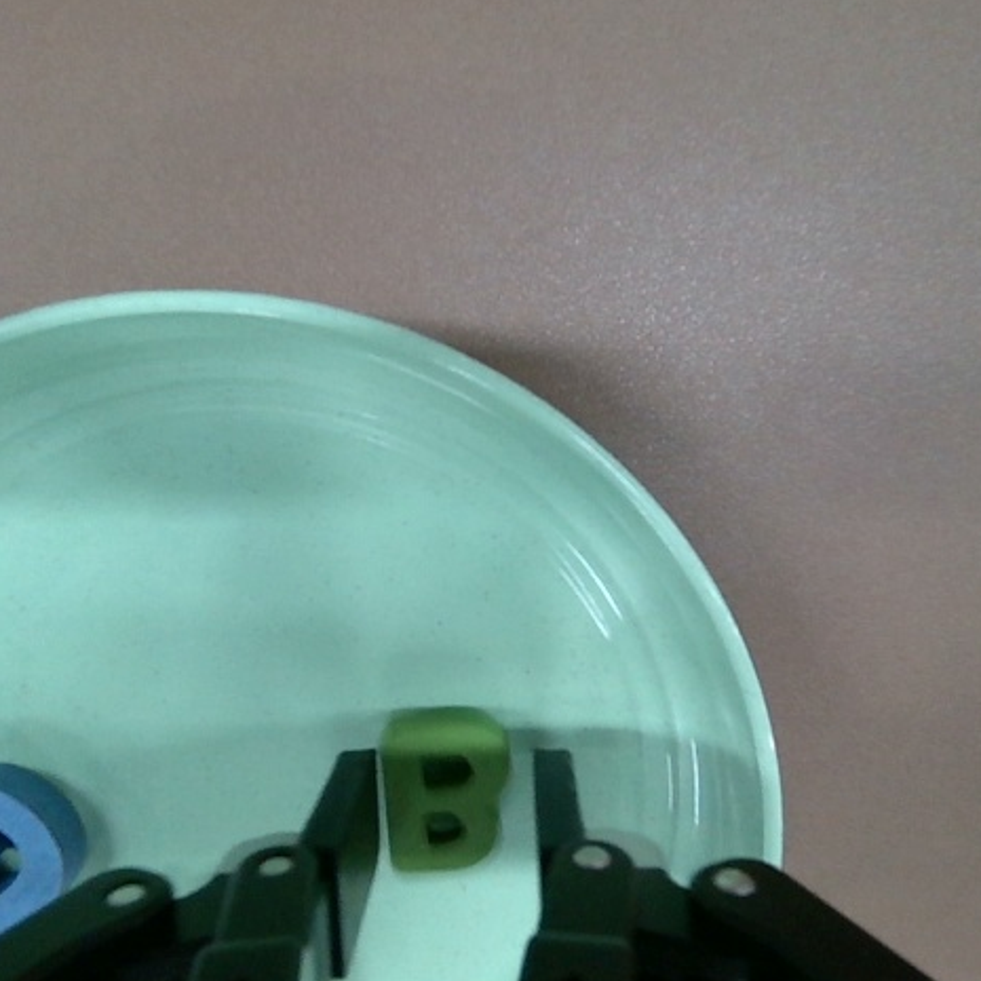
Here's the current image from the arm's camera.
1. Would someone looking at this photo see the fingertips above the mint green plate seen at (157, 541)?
no
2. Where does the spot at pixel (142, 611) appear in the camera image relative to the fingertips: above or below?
above
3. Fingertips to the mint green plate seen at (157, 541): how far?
about 3.0 inches
